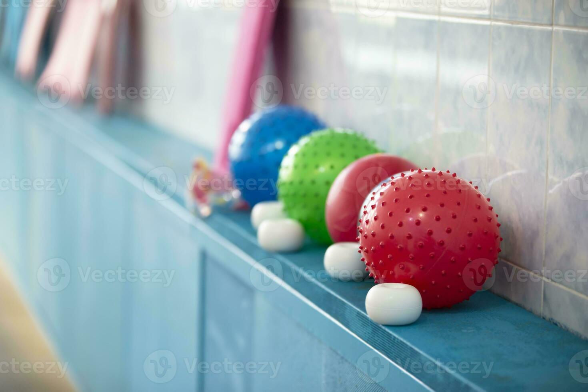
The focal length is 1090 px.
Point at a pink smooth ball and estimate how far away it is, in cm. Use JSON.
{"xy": [357, 192], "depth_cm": 151.5}
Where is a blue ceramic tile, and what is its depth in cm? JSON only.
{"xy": [520, 138], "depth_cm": 144.7}
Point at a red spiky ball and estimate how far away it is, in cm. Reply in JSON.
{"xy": [430, 235], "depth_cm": 134.4}
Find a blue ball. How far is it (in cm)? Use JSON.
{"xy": [266, 149], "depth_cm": 175.5}
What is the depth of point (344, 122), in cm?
192.2
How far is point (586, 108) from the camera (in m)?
1.329
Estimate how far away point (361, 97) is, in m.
1.843
